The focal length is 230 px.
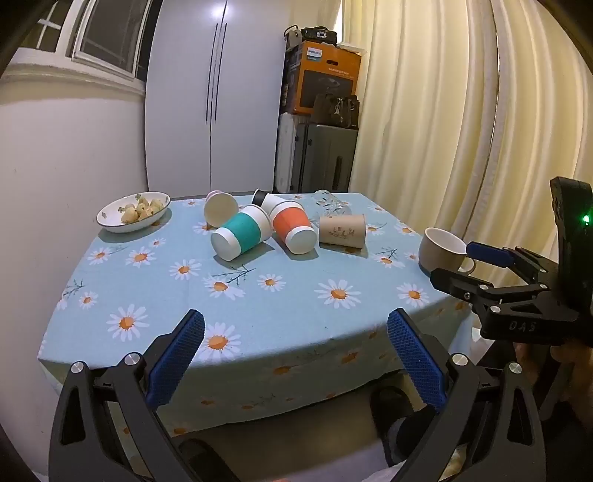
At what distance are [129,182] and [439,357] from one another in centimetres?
157.1

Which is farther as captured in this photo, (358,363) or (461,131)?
(461,131)

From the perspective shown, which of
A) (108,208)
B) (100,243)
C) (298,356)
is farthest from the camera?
(108,208)

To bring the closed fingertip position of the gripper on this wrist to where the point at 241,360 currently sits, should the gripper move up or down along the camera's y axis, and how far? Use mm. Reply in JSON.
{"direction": "down", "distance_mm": 88}

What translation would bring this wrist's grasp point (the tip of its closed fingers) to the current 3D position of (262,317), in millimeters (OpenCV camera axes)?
(-44, 53, 150)

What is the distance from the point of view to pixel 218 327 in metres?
0.26

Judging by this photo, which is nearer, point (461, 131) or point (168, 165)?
point (461, 131)

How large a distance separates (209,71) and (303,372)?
1749 mm

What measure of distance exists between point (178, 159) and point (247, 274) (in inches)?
58.64

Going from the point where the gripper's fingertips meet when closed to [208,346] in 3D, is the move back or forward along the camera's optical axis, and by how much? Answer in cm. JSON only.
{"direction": "forward", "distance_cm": 9.9}

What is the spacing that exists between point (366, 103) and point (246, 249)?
1.27 metres

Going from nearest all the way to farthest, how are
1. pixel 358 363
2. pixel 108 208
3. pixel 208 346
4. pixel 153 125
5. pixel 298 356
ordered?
pixel 208 346 → pixel 298 356 → pixel 358 363 → pixel 108 208 → pixel 153 125

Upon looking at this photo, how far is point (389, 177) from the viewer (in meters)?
1.20

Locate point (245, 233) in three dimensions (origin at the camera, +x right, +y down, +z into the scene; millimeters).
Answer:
(-84, -24, 365)

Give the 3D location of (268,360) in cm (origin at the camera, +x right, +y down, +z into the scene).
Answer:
(-3.3, 12.7, 23.7)

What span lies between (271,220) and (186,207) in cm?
26.4

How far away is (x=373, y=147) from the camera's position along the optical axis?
4.104 ft

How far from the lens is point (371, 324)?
0.936 feet

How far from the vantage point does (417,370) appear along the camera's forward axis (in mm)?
74

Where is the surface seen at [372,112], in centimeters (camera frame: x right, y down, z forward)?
(45.0, -81.7, 115.7)

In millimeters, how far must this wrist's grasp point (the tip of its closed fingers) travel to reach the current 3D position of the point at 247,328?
157

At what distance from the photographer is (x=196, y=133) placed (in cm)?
136.8

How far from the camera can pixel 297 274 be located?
36.3 cm

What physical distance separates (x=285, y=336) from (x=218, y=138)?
5.215 ft

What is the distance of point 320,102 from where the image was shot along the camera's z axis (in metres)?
1.21

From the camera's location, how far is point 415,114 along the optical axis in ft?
3.12

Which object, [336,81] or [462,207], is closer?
[462,207]
